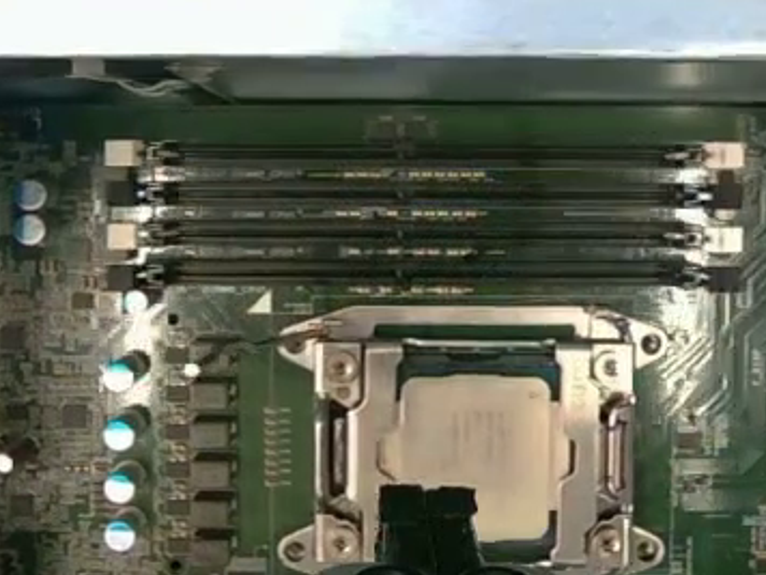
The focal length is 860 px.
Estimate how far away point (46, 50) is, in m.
0.07
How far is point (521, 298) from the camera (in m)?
0.23
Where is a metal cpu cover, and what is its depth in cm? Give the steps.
Location: (538, 442)
Opposite edges: (317, 446), (631, 446)
Span in pixels = 631 - 317 = 314 px
True span ≈ 8.1 cm
Distance from the camera = focal length × true span / span in pixels = 860 × 8.1 / 314 = 22.2 cm
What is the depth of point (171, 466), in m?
0.23
